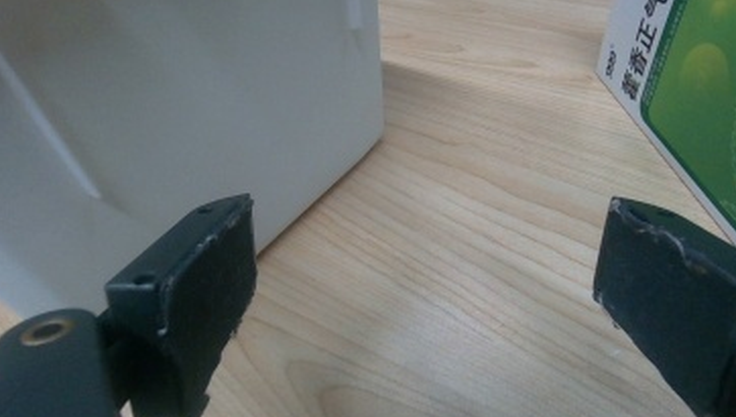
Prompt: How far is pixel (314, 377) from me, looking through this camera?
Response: 0.142 m.

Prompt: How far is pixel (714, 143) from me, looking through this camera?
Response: 0.162 m.

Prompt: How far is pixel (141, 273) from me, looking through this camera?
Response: 0.065 m.

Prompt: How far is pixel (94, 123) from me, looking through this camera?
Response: 0.107 m.

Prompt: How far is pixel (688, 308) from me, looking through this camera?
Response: 0.070 m.

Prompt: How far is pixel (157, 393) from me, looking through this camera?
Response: 0.068 m.

